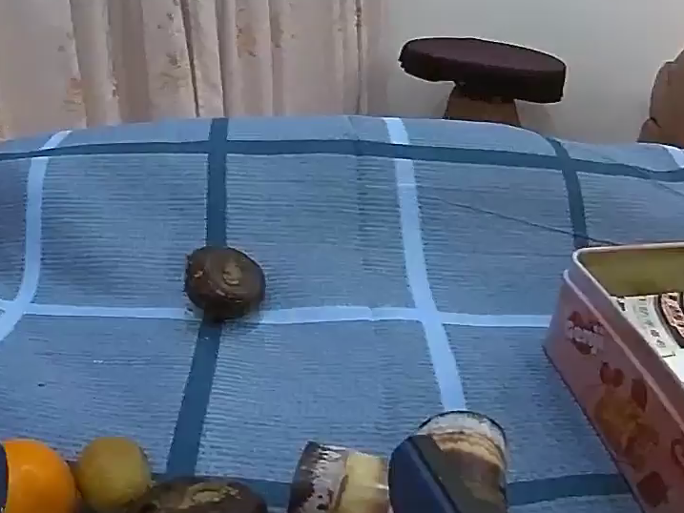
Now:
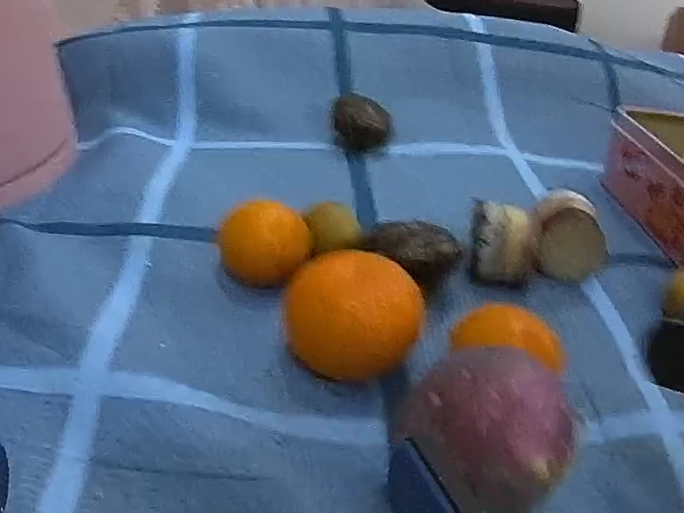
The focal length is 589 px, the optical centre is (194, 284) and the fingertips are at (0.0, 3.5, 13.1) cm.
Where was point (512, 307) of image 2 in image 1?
out of view
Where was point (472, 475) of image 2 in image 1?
out of view
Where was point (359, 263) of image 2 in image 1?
out of view
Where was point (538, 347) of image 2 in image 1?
out of view
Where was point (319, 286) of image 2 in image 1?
out of view
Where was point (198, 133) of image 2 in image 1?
[40, 292]
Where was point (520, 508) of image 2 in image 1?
out of view
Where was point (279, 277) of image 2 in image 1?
out of view
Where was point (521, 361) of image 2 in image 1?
out of view
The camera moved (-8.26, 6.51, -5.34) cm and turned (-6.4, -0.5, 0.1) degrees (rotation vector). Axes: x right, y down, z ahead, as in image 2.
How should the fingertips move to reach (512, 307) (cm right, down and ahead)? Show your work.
In image 1: out of view, so can't triangulate
Depth by eye: about 17.3 cm
Right of the camera: about 10.5 cm
Down from the camera: about 0.8 cm
Offset = (right, down, depth) - fingertips = (10.5, 0.8, 17.3) - (0.0, 3.5, 13.1) = (10.5, -2.7, 4.2) cm
Would closing now pinch that exact spot? no
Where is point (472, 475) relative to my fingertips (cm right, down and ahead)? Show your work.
In image 1: out of view, so can't triangulate
Depth by eye: about 12.2 cm
Right of the camera: about 6.5 cm
Down from the camera: about 4.5 cm
Offset = (right, down, depth) - fingertips = (6.5, 4.5, 12.2) - (0.0, 3.5, 13.1) = (6.5, 1.0, -0.9) cm
Would closing now pinch that exact spot? no
